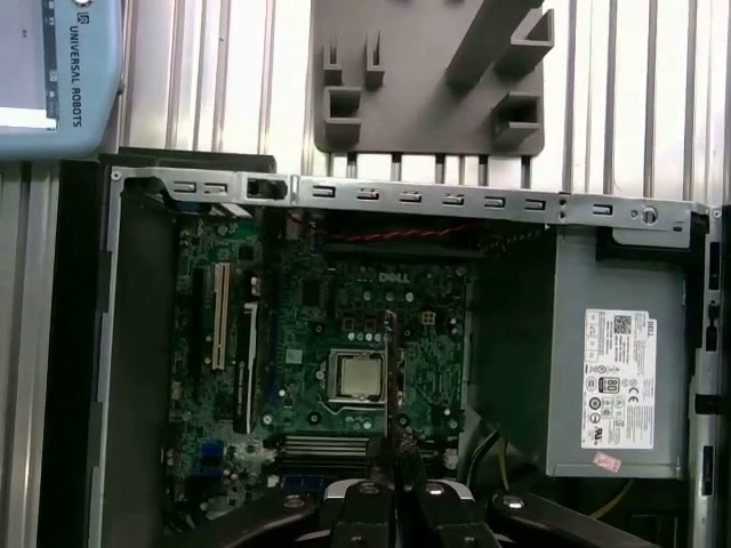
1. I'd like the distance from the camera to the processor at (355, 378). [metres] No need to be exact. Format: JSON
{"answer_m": 0.38}
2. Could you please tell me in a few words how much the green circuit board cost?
The photo can't tell its price.
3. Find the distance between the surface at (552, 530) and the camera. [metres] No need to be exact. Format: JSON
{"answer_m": 0.10}
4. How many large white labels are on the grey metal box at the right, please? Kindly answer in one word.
One
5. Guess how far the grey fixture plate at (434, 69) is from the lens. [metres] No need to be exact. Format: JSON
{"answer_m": 0.40}
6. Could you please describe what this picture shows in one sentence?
An open desktop computer case with a green motherboard inside lies on a ribbed metal surface, with a robot gripper reaching in from the bottom of the view.
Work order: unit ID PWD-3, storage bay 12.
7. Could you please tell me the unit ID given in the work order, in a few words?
PWD-3
